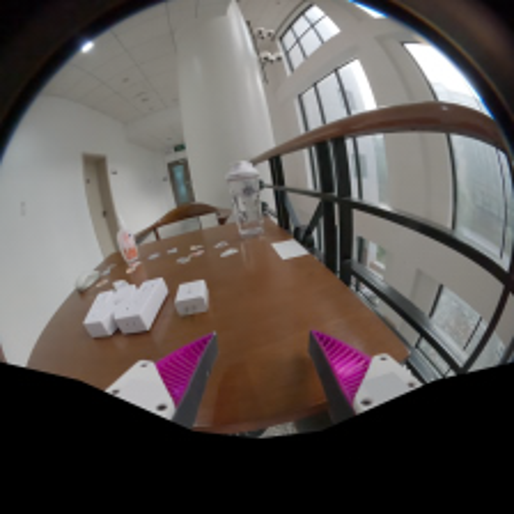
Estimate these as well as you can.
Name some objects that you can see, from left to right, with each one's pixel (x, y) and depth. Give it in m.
white box: [99, 320], 0.221 m
clear plastic bottle: [127, 244], 0.517 m
white box: [138, 313], 0.235 m
small white piece: [143, 386], 0.068 m
white box: [191, 297], 0.268 m
brown wooden chair: [191, 209], 1.227 m
clear plastic bottle: [244, 180], 0.483 m
white paper sheet: [290, 248], 0.440 m
small white piece: [384, 379], 0.067 m

